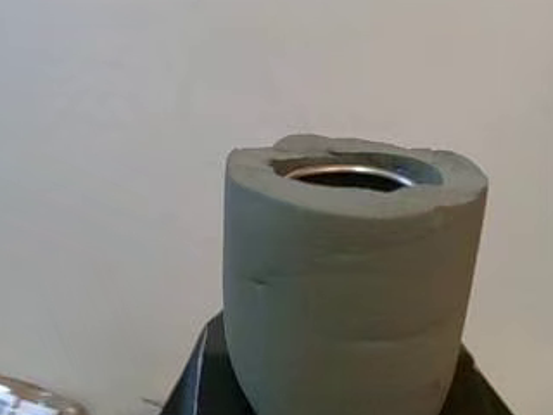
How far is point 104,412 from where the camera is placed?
3.184 feet

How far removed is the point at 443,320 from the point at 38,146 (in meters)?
0.82

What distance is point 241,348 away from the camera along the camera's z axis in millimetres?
70

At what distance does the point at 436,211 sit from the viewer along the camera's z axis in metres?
0.06

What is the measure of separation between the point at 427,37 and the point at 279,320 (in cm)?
57.9

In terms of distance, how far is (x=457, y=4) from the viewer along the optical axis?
1.929ft

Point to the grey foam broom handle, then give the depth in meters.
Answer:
(351, 338), 0.063 meters

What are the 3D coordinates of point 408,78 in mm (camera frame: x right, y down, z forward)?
(117, -114, 626)

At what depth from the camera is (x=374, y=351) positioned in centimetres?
6.4

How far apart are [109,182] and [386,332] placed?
77.1cm

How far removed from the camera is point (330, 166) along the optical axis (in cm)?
7.5

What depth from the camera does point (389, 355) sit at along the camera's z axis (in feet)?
0.21

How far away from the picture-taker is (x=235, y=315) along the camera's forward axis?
2.73 inches

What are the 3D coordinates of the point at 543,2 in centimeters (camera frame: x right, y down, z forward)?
(21.2, -16.3, 56.3)
